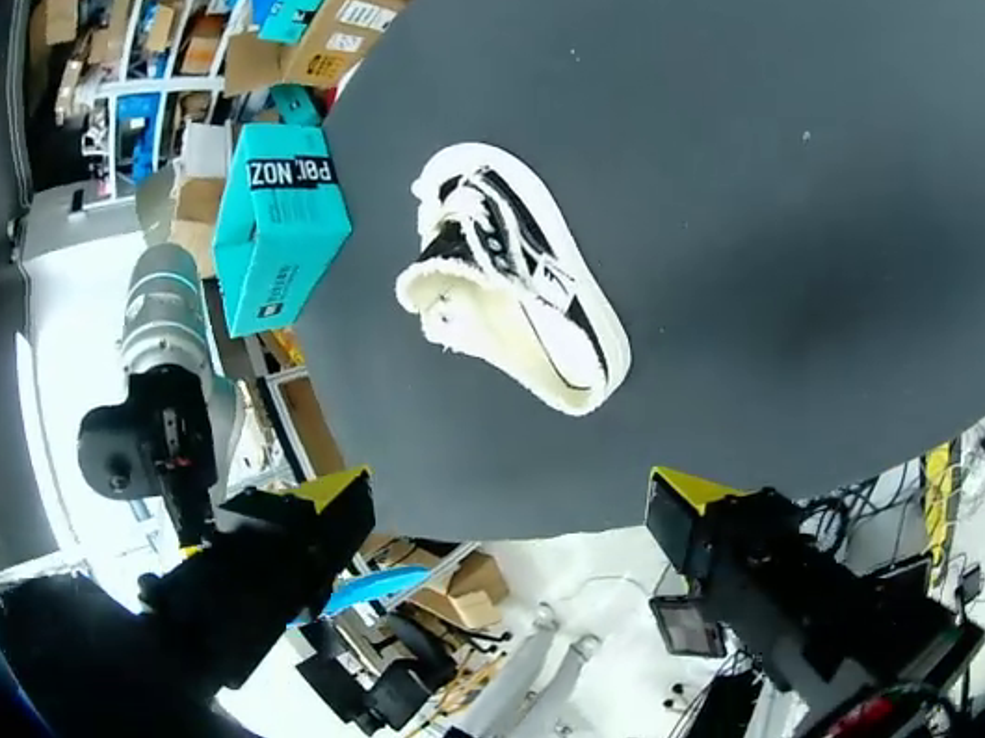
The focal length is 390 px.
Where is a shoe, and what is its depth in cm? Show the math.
Position in the image: (506, 309)
Opposite edges: (425, 330), (577, 248)
Size in the image = √((577 − 425)² + (330 − 248)²) = 173 px
True size ≈ 13.6 cm
Depth = focal length × true size ÷ size in the image = 390 × 13.6 ÷ 173 = 30.7 cm
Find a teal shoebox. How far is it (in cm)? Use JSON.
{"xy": [283, 225], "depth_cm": 44.4}
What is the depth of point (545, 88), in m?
0.30
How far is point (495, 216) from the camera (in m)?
0.29
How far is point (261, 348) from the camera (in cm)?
179.3
